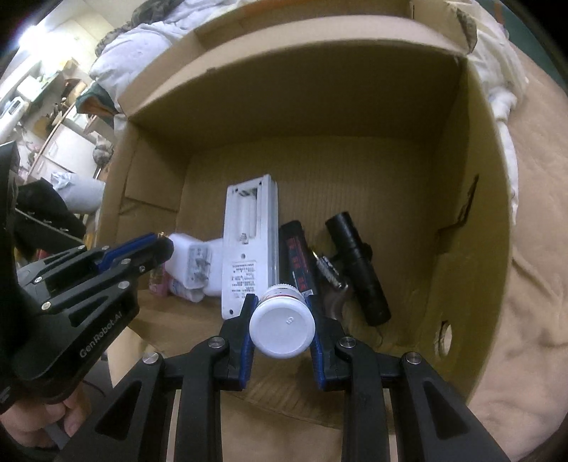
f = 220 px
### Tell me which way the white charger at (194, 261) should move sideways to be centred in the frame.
right

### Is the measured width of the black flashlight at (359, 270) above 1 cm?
yes

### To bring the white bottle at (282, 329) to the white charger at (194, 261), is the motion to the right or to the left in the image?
left

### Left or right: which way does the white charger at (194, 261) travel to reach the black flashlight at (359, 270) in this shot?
right

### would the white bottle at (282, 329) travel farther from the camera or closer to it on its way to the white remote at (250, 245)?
farther

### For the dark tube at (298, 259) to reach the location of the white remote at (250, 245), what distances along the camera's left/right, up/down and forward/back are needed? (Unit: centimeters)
3.7 cm left / 1.1 cm up / 0.9 cm forward

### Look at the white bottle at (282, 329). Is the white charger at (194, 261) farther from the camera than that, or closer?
farther

